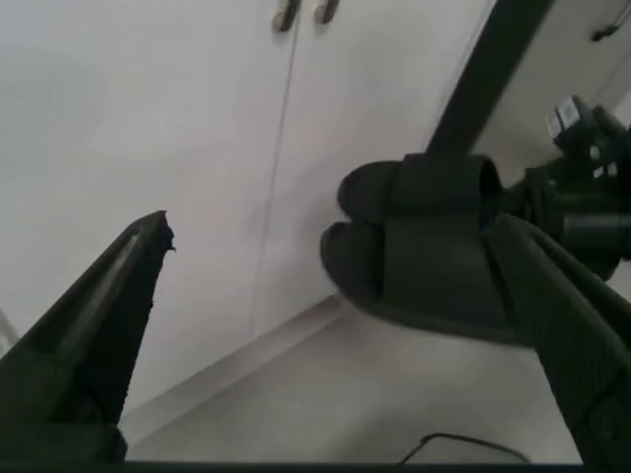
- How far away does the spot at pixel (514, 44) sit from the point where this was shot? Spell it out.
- Forty-five centimetres
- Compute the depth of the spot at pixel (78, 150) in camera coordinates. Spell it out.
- Twenty-one centimetres
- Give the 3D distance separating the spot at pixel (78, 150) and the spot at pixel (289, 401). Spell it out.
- Sixty-two centimetres
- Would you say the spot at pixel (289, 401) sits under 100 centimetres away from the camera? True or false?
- True
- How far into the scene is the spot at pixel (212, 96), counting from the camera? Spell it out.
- Twenty-five centimetres
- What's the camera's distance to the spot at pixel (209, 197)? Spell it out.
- Thirty centimetres
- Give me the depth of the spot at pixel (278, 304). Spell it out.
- Forty-eight centimetres
